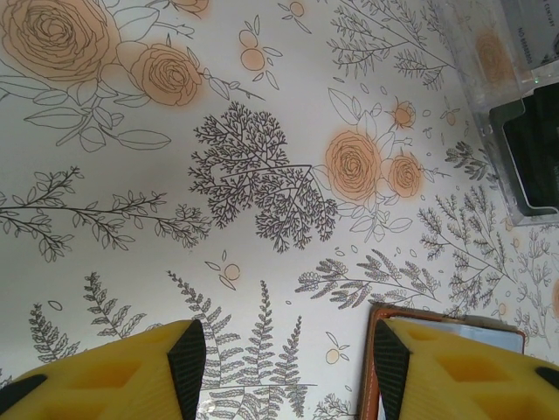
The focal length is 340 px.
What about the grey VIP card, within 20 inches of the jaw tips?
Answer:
Yes.
